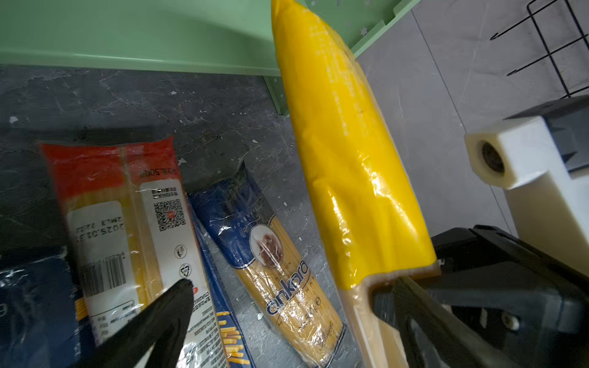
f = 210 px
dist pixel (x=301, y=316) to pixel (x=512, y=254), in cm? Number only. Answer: 22.1
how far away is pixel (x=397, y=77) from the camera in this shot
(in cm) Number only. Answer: 56.7
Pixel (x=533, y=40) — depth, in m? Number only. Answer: 0.389
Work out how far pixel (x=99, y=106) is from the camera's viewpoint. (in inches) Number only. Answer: 8.6
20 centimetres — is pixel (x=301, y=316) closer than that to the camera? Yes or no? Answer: No
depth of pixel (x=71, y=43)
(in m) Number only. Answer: 0.116
